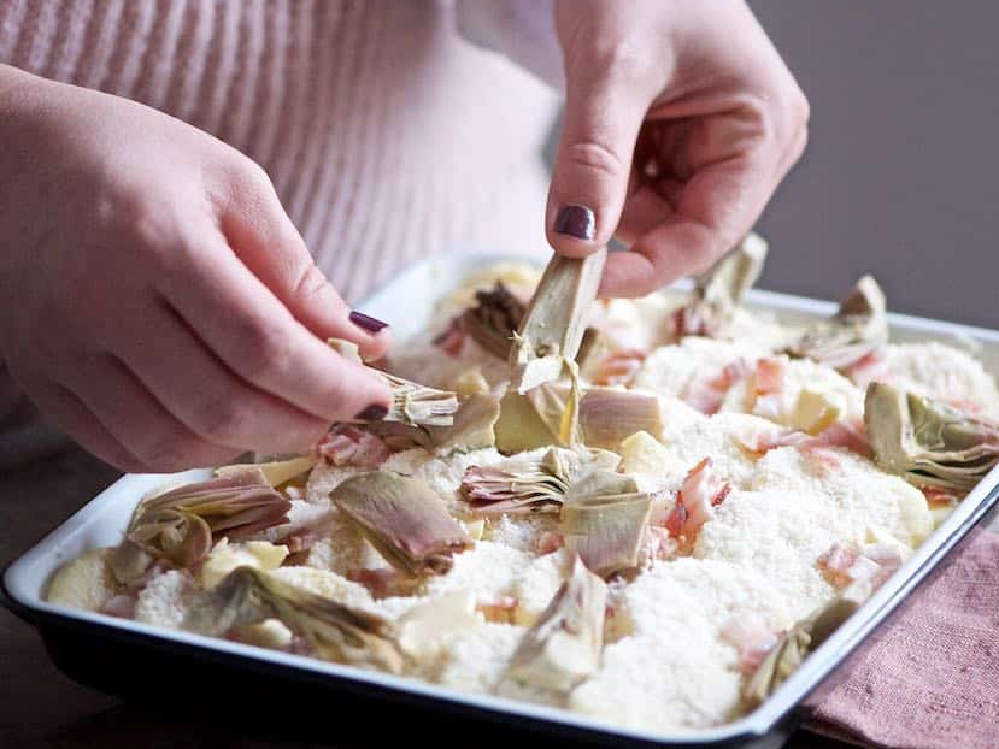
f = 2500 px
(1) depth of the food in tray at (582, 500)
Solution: The estimated depth of the food in tray at (582, 500) from the camera is 69.7 centimeters.
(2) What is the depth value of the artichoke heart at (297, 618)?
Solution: The artichoke heart at (297, 618) sits 64.2 centimeters from the camera.
